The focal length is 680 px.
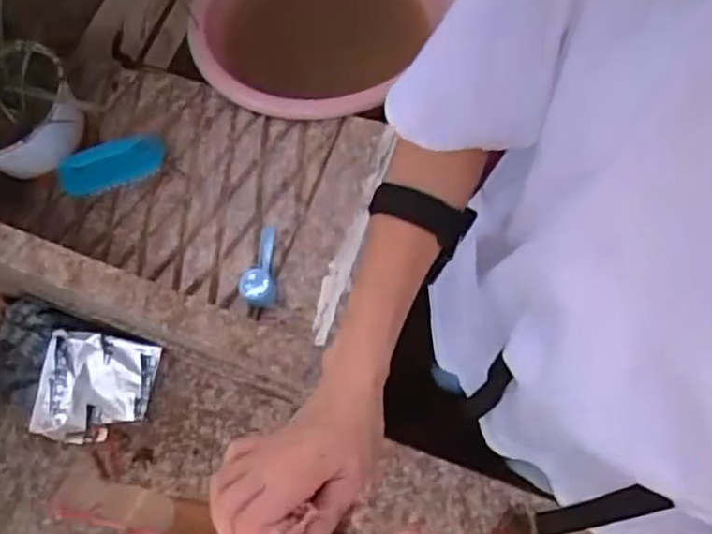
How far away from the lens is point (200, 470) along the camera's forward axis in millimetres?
866

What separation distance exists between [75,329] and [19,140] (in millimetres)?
268

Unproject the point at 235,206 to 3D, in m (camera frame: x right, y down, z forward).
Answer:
(-0.138, -0.069, 0.769)

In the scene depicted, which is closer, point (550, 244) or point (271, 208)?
point (550, 244)

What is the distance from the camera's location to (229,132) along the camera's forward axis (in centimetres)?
79.9

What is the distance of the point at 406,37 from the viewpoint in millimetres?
1235

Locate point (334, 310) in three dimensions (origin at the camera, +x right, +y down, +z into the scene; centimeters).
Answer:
(-2.1, 4.3, 67.5)

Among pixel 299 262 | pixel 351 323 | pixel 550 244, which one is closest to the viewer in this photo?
pixel 550 244

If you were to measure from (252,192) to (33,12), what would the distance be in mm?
526

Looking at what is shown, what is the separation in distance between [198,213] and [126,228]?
0.105m

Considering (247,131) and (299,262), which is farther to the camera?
(247,131)

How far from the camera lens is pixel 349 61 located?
4.068ft

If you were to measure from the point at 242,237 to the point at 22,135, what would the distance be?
26.8 centimetres

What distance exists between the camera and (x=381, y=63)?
1269 millimetres

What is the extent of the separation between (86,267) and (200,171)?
0.610 ft

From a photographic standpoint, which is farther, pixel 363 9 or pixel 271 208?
pixel 363 9

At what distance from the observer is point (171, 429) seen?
874 millimetres

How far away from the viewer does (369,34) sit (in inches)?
46.72

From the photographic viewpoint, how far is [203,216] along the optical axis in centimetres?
76.8

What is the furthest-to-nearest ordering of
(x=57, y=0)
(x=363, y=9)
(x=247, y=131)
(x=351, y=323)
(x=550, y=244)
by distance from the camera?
(x=363, y=9) → (x=57, y=0) → (x=247, y=131) → (x=351, y=323) → (x=550, y=244)

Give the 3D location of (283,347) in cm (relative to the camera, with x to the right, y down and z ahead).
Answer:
(-7.1, 7.8, 66.0)

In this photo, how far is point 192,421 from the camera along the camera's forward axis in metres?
0.880

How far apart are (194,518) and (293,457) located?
10.2cm
